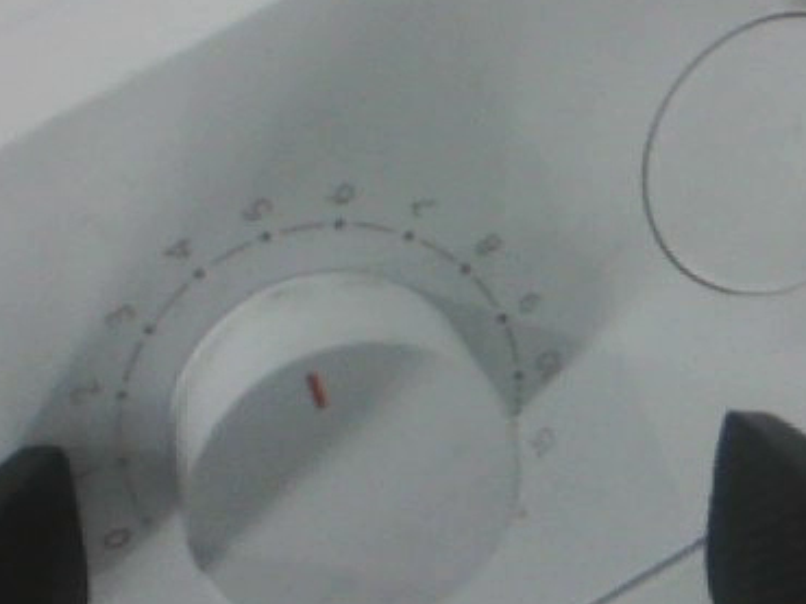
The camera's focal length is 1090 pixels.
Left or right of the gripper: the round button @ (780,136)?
right

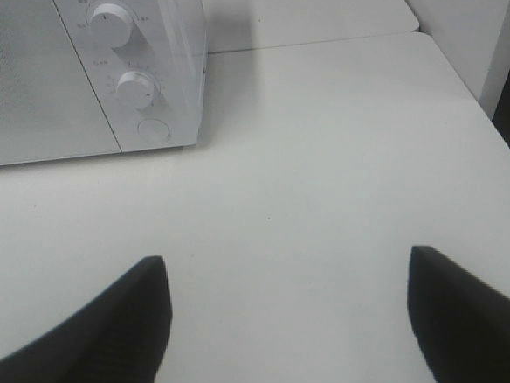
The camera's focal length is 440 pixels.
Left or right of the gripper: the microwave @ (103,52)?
left

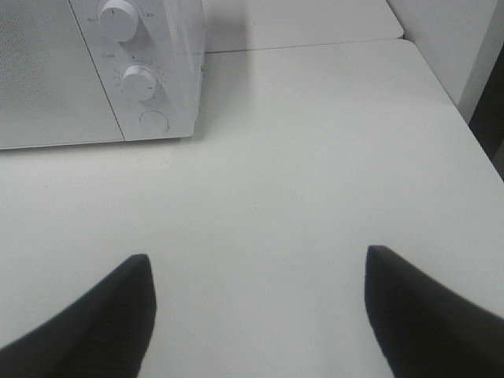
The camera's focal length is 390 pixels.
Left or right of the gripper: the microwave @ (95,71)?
left

